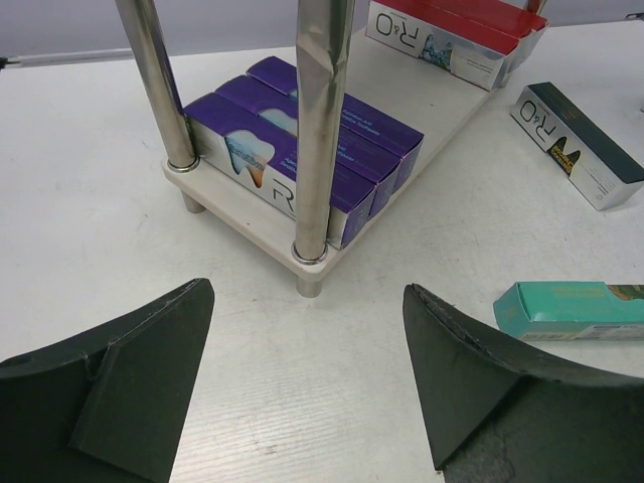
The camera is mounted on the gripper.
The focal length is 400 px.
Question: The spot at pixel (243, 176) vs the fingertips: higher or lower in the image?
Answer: higher

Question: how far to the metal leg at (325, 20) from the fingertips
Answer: 4.5 inches

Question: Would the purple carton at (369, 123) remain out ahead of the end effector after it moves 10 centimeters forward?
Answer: yes

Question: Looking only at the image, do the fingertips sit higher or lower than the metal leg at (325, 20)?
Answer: lower

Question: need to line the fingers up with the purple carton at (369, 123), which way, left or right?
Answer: right

